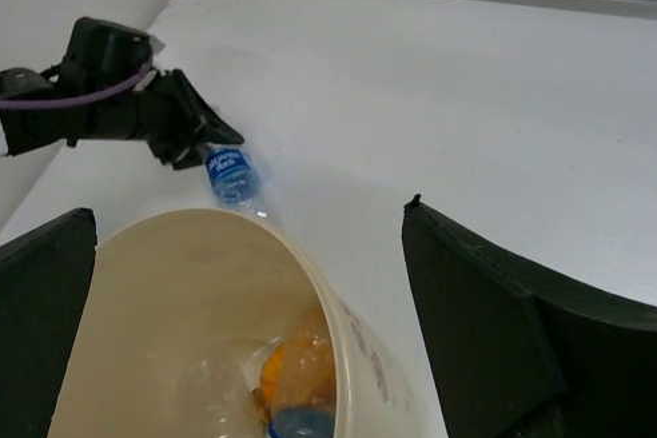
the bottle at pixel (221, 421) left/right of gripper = Left
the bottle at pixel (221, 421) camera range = 46.7 centimetres
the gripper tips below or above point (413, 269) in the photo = Above
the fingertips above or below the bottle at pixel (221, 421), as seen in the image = Above
